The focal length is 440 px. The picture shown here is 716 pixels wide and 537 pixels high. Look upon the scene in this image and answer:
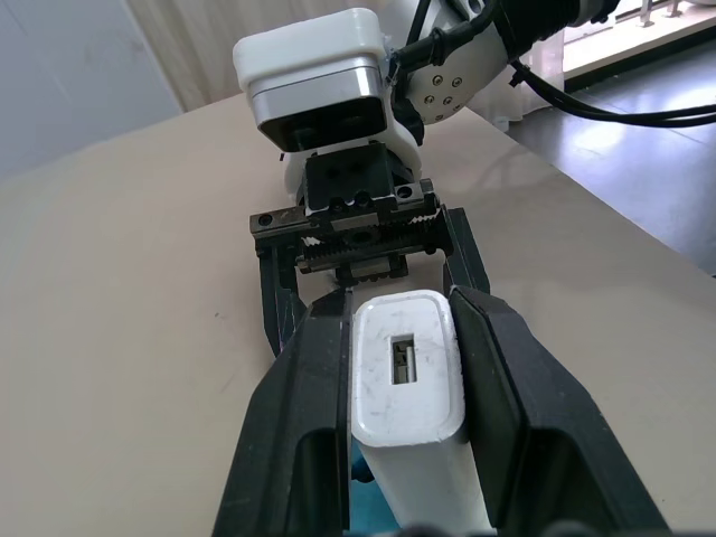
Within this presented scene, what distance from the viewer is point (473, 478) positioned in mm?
88

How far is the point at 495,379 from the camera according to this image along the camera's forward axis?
68 mm

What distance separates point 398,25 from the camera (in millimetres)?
232

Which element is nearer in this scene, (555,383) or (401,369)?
(555,383)

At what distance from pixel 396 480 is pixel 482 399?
0.086 feet

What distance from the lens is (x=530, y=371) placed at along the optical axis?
6.7 centimetres

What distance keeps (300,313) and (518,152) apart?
202mm

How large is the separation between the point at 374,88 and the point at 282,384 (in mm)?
103

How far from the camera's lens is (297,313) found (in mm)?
183

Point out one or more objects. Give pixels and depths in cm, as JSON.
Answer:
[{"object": "small white rectangular charger block", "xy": [405, 387], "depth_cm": 8.3}]

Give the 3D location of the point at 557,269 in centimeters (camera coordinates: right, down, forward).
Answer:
(9.7, 0.0, 21.5)

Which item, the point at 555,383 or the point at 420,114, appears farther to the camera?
the point at 420,114

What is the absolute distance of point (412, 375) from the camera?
0.283ft

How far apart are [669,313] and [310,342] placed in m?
0.173

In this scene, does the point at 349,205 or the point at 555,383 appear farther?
the point at 349,205

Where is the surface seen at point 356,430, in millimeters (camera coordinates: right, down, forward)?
(0, 29, 79)

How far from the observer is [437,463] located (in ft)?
0.262

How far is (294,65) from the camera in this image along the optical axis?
0.451 ft
